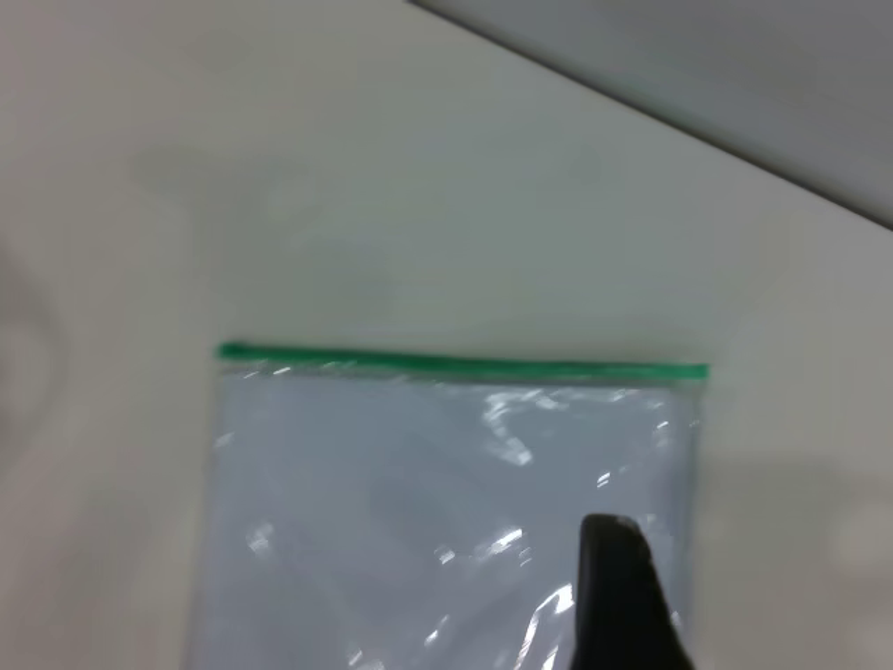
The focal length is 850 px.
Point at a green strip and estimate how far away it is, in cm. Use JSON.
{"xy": [408, 363], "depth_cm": 51.5}
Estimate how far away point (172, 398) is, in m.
0.54
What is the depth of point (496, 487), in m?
0.49
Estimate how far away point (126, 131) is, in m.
0.58
